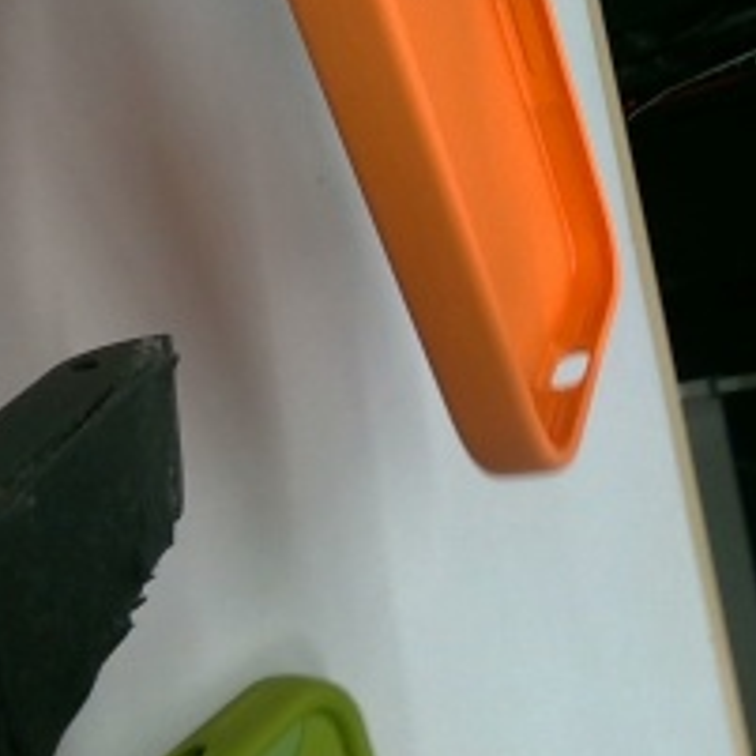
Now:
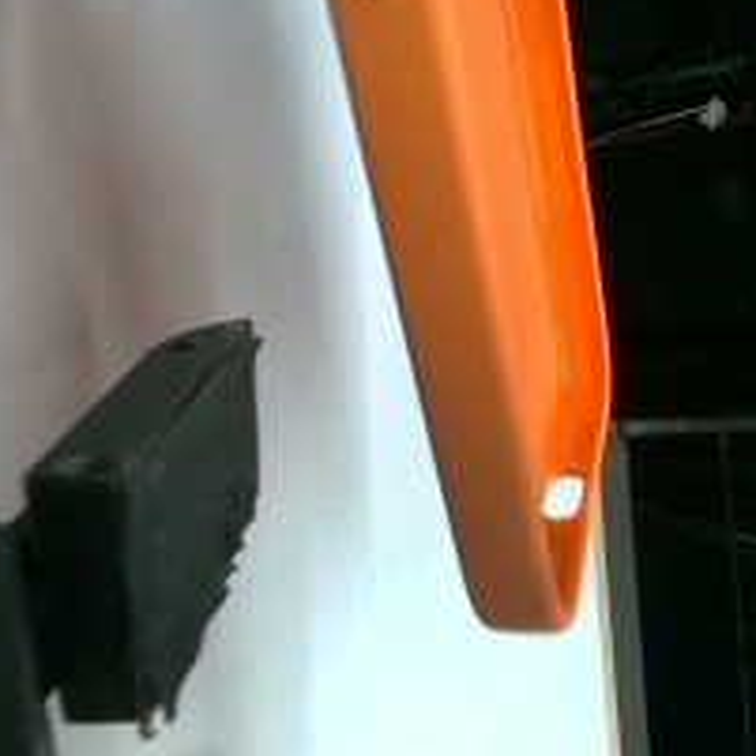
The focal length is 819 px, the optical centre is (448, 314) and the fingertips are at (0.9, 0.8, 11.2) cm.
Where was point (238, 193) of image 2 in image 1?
[267, 140]
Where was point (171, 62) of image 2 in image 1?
[182, 17]
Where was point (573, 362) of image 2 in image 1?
[580, 253]
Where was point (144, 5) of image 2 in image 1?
out of view
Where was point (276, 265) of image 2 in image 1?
[313, 206]
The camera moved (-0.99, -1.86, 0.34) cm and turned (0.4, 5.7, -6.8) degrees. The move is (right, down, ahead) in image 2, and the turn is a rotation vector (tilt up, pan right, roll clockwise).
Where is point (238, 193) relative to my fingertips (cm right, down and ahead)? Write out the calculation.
Match in image 1: (267, 140)
Lens distortion: small
With the camera's turn undone = (267, 140) rotated by (-0.4, -5.7, 6.8) degrees = (202, 116)
Shift in y = 116 - 193 = -77 px
Pixels from centre = 116 - 314 = -198 px
Depth = (focal length * move down - pixels from centre * move ahead) / shift = (819 * (-1.86) - (-198) * 0.34) / (-77) = (-1523.34 - (-67.32)) / (-77) = -1456.02 / (-77) = 18.9 cm
Right of the camera = (x - centre x) * depth / focal length = (238 - 448) * 18.9 / 819 = -4.8 cm
Down from the camera = (y - centre y) * depth / focal length = (193 - 314) * 18.9 / 819 = -2.8 cm
Offset = (right, down, depth) - fingertips = (-4.8, -2.8, 18.9) - (0.9, 0.8, 11.2) = (-5.7, -3.6, 7.7) cm
Between the fingers? no
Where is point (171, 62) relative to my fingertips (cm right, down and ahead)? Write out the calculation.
Match in image 1: (182, 17)
Lens distortion: small
With the camera's turn undone = (182, 17) rotated by (-0.4, -5.7, 6.8) degrees = (128, -22)
Shift in y = -22 - 62 = -84 px
Pixels from centre = -22 - 314 = -336 px
Depth = (focal length * move down - pixels from centre * move ahead) / shift = (819 * (-1.86) - (-336) * 0.34) / (-84) = (-1523.34 - (-114.24)) / (-84) = -1409.1 / (-84) = 16.8 cm
Right of the camera = (x - centre x) * depth / focal length = (171 - 448) * 16.8 / 819 = -5.7 cm
Down from the camera = (y - centre y) * depth / focal length = (62 - 314) * 16.8 / 819 = -5.2 cm
Offset = (right, down, depth) - fingertips = (-5.7, -5.2, 16.8) - (0.9, 0.8, 11.2) = (-6.6, -6.0, 5.6) cm
Between the fingers? no
